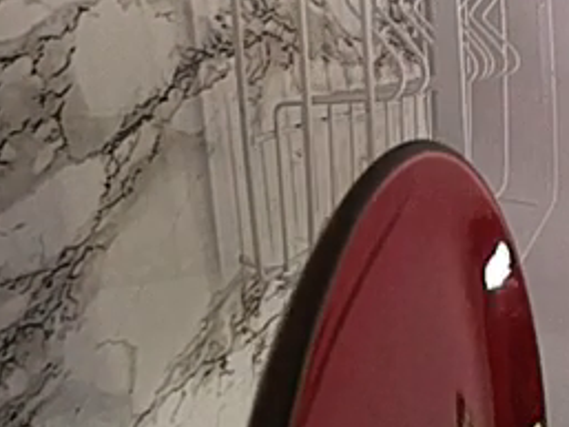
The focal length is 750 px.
Relative to the camera, point (386,142) sits at a depth of 21.1 inches.
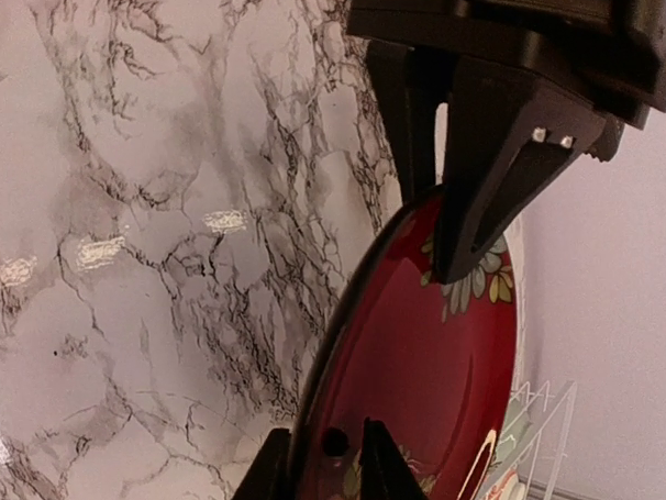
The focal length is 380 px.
Relative to the camera, point (247,24) sits at a depth of 9.0 inches.
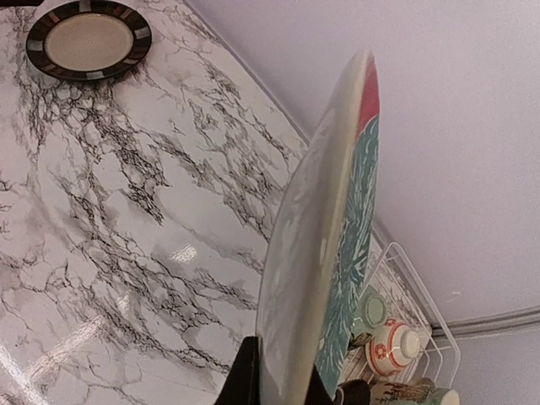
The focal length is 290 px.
Relative to the camera, point (81,324) sits at a depth of 10.6 inches.
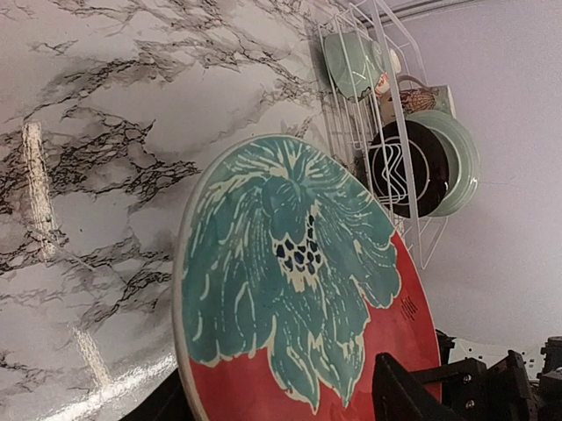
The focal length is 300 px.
Relative to the camera, point (316,107) sits at a depth of 15.6 inches.
